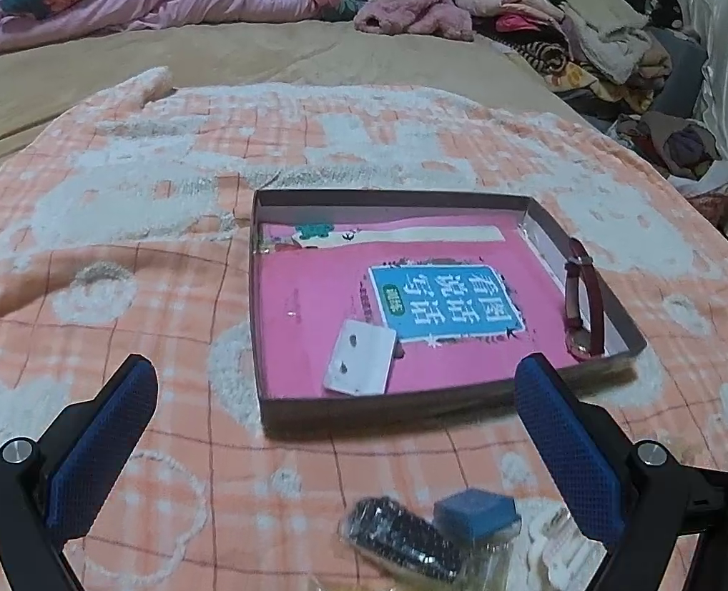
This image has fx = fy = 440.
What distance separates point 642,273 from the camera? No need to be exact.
I'd say 0.44m.
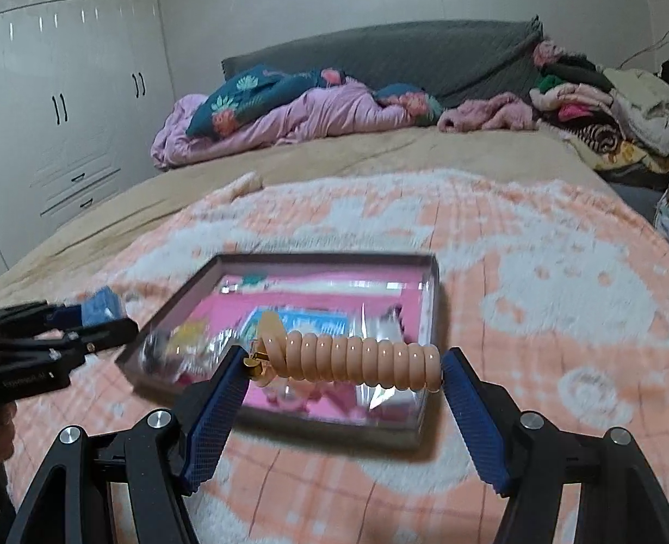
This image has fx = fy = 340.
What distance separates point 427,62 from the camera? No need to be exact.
I'd say 1.61m.
